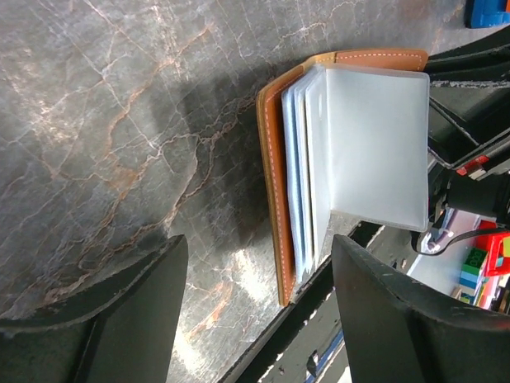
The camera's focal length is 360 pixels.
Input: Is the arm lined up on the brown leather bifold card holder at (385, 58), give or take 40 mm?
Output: no
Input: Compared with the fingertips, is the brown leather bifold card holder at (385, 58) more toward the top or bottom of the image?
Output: top
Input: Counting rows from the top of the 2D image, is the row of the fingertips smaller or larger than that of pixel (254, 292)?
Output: smaller
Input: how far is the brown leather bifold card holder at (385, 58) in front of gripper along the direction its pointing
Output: 10.1 cm
